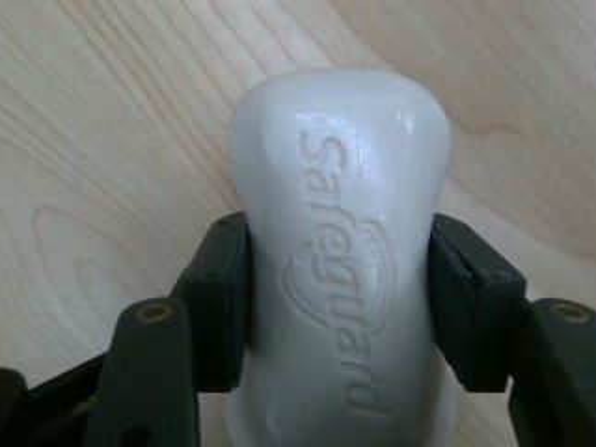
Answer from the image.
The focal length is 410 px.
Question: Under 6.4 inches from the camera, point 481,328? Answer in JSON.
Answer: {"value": true}

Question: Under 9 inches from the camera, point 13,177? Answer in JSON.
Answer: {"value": true}

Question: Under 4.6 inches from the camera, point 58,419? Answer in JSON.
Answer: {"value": true}

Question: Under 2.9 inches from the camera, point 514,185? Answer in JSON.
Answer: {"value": false}

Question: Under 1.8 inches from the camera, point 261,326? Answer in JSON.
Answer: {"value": false}

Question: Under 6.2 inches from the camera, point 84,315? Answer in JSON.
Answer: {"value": true}

